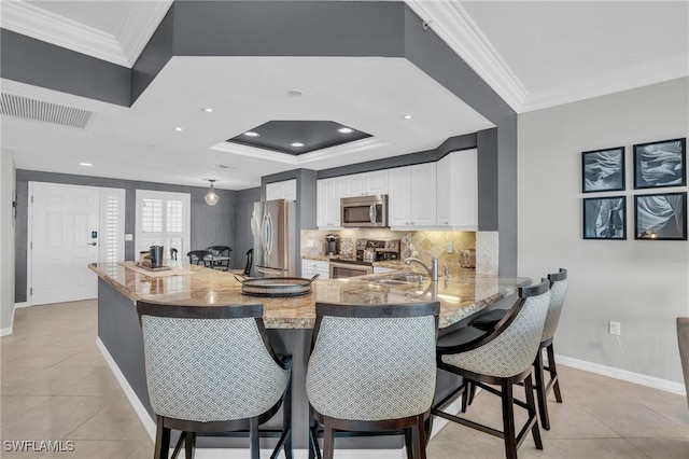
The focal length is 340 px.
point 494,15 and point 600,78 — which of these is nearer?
point 494,15

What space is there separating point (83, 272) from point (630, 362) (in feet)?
26.8

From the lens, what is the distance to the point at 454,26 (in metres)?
2.19

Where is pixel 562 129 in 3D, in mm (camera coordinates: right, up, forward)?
(2121, 969, 3266)

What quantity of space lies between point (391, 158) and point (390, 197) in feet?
1.75

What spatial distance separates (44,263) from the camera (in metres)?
5.98

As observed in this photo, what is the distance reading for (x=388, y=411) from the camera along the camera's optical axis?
1.32 m

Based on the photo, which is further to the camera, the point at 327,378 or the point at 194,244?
the point at 194,244

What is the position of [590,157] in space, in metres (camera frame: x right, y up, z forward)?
(2.26, 0.66, 3.09)

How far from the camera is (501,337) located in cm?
168

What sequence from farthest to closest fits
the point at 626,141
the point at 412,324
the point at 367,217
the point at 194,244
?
1. the point at 194,244
2. the point at 367,217
3. the point at 626,141
4. the point at 412,324

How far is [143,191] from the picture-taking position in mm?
7062

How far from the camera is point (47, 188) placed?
600 cm

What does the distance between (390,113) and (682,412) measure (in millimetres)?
3111

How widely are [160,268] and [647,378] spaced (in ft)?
14.6

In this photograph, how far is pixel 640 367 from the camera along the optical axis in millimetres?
2885

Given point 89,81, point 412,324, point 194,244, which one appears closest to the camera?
point 412,324

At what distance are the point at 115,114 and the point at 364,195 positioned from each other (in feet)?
10.2

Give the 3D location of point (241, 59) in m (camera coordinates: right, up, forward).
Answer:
(-0.59, 0.97, 1.93)

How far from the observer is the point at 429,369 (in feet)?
4.47

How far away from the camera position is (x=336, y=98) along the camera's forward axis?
2.51 meters

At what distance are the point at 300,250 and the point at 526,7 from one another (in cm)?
429

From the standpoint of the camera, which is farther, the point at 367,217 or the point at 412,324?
the point at 367,217
